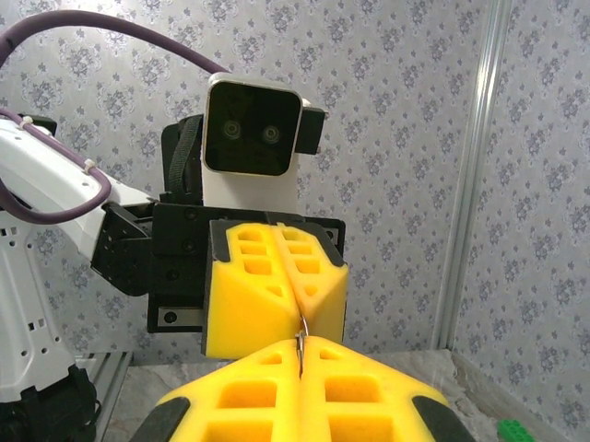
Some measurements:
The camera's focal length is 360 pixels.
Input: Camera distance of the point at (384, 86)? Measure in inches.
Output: 30.2 inches
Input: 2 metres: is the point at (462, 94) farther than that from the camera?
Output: no
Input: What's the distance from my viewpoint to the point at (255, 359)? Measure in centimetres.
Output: 7.9 centimetres
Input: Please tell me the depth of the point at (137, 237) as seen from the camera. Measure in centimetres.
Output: 27.1 centimetres
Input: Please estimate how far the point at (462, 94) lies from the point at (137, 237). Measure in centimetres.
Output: 79.4 centimetres
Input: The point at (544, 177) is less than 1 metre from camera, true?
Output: yes
